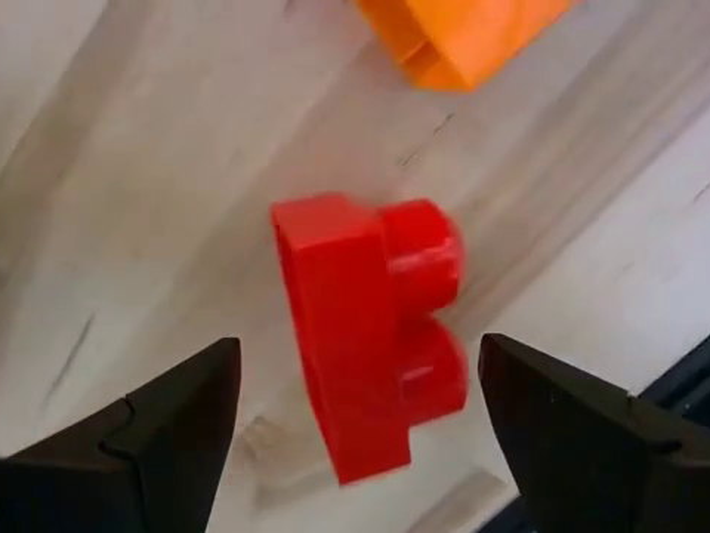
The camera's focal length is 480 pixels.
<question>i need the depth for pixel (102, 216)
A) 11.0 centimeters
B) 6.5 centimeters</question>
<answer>A) 11.0 centimeters</answer>
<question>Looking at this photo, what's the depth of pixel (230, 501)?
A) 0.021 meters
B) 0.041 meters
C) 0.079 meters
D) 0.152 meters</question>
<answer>D) 0.152 meters</answer>
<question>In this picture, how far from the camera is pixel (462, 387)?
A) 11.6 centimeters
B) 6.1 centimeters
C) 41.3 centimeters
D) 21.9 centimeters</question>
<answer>A) 11.6 centimeters</answer>
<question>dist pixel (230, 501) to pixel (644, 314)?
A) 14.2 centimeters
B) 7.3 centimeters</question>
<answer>A) 14.2 centimeters</answer>
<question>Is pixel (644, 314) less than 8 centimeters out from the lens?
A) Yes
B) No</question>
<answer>B) No</answer>
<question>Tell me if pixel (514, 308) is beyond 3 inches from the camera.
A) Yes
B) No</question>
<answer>A) Yes</answer>
